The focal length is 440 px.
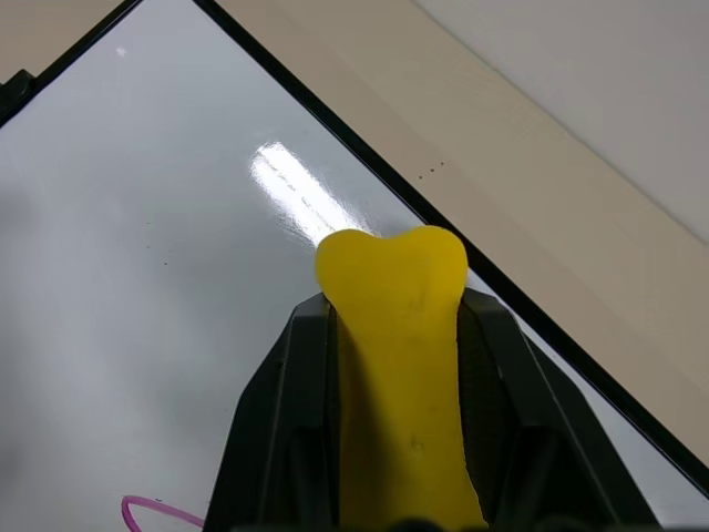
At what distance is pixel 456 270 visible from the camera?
0.298ft

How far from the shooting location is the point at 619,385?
11.3cm

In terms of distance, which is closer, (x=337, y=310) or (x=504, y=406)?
(x=504, y=406)

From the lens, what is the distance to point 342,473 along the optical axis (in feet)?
0.270

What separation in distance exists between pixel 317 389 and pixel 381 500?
32 mm

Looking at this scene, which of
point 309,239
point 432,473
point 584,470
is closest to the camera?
point 584,470

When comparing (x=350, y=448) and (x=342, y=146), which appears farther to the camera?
(x=342, y=146)

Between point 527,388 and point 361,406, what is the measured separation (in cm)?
3.2

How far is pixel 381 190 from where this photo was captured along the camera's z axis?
132mm

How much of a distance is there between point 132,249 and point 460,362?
4.37 inches

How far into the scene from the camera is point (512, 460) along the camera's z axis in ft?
0.212

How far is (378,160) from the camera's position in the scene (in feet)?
0.447

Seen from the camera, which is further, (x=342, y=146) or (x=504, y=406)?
(x=342, y=146)

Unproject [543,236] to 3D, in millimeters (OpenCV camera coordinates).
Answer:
(59, -9, 133)

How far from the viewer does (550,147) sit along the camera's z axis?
144 mm

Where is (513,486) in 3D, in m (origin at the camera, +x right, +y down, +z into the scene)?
(0.025, 0.034, 0.066)

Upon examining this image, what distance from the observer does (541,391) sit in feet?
0.215

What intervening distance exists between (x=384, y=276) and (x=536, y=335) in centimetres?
5.7

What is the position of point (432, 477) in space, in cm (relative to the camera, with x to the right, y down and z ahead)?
(1.6, 4.0, 8.1)

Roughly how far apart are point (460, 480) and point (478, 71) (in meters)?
0.132

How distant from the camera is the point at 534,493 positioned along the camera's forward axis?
0.212 ft

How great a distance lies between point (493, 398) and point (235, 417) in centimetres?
4.0

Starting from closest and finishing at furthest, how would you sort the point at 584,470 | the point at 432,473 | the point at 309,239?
the point at 584,470 < the point at 432,473 < the point at 309,239
